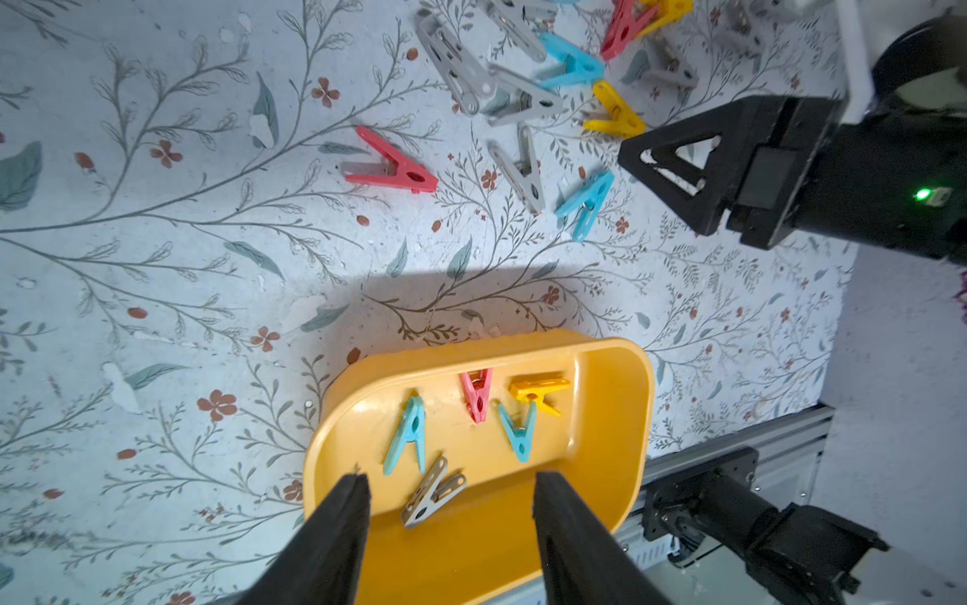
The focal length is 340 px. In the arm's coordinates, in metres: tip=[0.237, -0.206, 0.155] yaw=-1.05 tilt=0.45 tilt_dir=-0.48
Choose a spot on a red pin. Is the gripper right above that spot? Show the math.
Red pin: pixel (393, 167)
Where the gripper would land: (396, 367)
Gap right in the image ≈ 0.017 m
Gap up in the image ≈ 0.100 m
Image right, in the arm's axes = (cos(yaw), sin(yaw)) = (cos(-1.05), sin(-1.05)) = (0.498, -0.867)
Image up, in the arm's axes = (-sin(yaw), cos(yaw)) = (0.867, 0.498)
Move = gap right · image right + gap up · image up = 0.017 · (0.498, -0.867) + 0.100 · (0.867, 0.498) = (0.095, 0.035) m
Goal = tip + move = (0.237, -0.206) + (0.095, 0.035) = (0.332, -0.171) m
Distance to move = √(0.095² + 0.035²) = 0.101 m
Lined up (within 0.02 m)? 0.101 ≥ 0.02, so no
